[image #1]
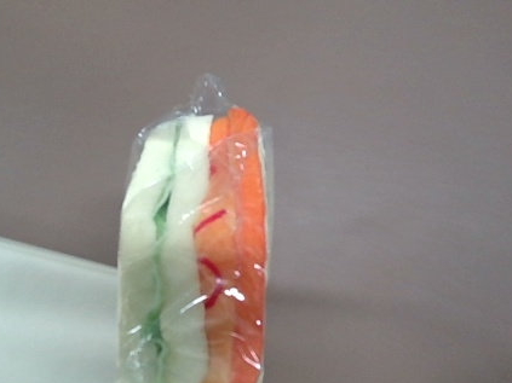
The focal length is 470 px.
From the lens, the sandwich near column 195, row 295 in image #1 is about 11.9 centimetres away.
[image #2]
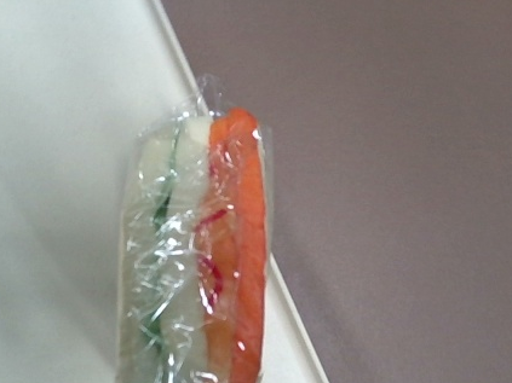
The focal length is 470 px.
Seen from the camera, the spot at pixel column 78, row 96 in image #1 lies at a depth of 39.1 centimetres.
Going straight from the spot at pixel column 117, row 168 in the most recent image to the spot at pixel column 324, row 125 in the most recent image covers 12.6 centimetres.
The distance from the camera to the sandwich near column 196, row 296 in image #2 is 12.1 centimetres.
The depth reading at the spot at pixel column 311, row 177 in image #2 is 28.4 centimetres.
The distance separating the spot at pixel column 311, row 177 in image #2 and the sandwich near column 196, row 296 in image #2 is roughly 17.4 centimetres.
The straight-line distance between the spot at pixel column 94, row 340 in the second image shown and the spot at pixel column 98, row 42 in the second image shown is 17.3 centimetres.
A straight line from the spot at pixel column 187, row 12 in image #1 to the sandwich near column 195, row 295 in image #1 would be 34.1 centimetres long.
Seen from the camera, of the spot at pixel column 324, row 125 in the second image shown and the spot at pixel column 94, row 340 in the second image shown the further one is the spot at pixel column 324, row 125 in the second image shown.
